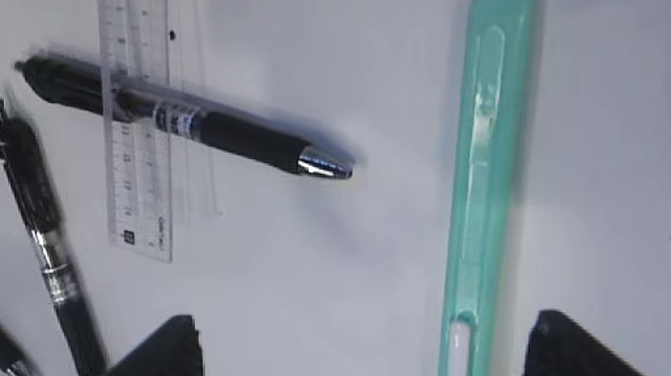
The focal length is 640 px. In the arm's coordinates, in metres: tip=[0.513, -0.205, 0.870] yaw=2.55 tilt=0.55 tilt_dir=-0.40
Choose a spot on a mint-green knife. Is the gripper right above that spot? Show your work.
Mint-green knife: pixel (488, 178)
Spot straight below the gripper: (486, 181)
Gap right in the image ≈ 0.001 m
Gap up in the image ≈ 0.001 m
Image right, in the arm's axes = (cos(yaw), sin(yaw)) = (cos(2.55), sin(2.55)) = (-0.830, 0.558)
Image up, in the arm's axes = (-sin(yaw), cos(yaw)) = (-0.558, -0.830)
Move = gap right * image right + gap up * image up = 0.001 * (-0.830, 0.558) + 0.001 * (-0.558, -0.830) = (-0.001, 0.000) m
New position = tip + move = (0.513, -0.205) + (-0.001, 0.000) = (0.512, -0.205) m
Length of the move = sqrt((-0.001)^2 + 0.000^2) = 0.001 m
Lined up (within 0.02 m)? 0.001 < 0.02, so yes
